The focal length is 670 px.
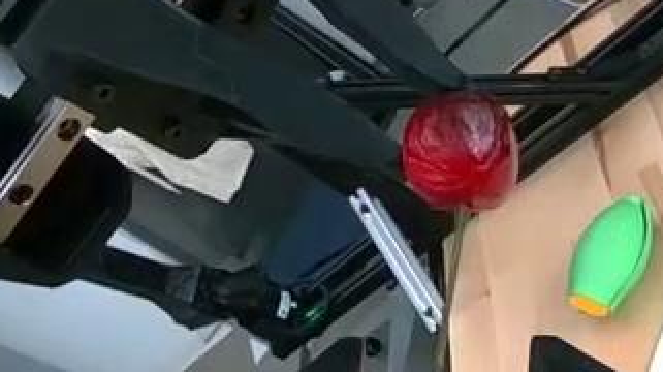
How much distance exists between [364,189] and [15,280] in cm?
49.6

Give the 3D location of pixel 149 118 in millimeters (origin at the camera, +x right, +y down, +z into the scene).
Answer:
(-44, -16, 169)

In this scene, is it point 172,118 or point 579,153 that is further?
point 579,153

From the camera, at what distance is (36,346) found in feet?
12.08

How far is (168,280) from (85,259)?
0.58m

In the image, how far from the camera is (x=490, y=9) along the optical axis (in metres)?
2.69

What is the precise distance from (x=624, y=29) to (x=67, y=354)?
371.5cm

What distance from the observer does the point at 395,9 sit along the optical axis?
0.14 meters

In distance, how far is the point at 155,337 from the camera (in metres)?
3.67

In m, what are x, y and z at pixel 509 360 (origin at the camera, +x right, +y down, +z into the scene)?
(0.143, 0.140, 0.517)

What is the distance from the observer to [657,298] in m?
0.43

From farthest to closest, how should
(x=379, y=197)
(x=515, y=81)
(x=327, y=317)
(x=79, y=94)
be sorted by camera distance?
1. (x=327, y=317)
2. (x=379, y=197)
3. (x=515, y=81)
4. (x=79, y=94)

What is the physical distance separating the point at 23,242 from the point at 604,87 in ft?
1.65

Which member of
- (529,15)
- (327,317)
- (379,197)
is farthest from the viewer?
(529,15)

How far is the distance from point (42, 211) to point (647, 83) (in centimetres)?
51.6

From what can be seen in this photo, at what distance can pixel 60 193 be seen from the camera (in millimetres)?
186

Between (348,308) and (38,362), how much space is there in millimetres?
3463

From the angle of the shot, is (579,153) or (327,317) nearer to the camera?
(579,153)

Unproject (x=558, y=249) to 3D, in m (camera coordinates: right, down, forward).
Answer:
(0.189, 0.052, 0.540)

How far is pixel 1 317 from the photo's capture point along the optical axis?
3.54 meters

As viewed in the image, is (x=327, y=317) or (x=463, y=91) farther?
(x=327, y=317)

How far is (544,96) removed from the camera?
574mm

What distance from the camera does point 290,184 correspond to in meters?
1.94
